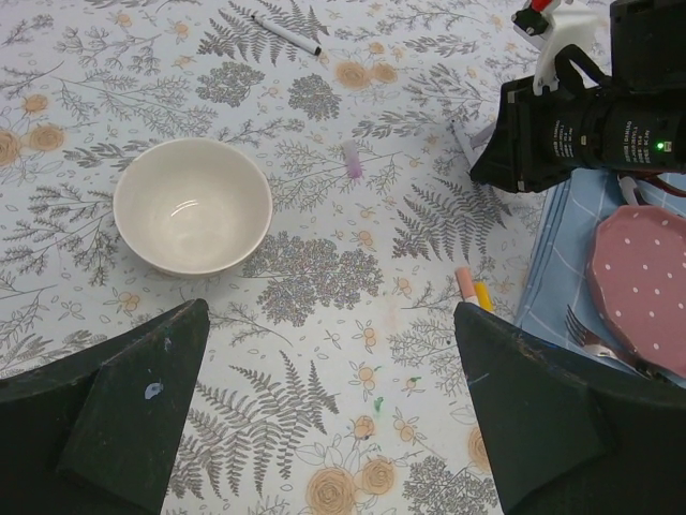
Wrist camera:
**From the viewpoint of someone facing the lens, which side is the fork located at (582, 335) on when compared to the pen located at (301, 42), left or right?
1. right
2. left**
2. left

**After trading the spots of the pen located at (301, 42) and the fork located at (582, 335), which way would the fork located at (582, 335) have moved in the picture, left or right?
1. left
2. right**
1. left

**A curtain is raised over the photo from its bottom edge. Which of the pen located at (301, 42) or the fork located at (582, 335) gets covered first?
1. the pen
2. the fork**
2. the fork

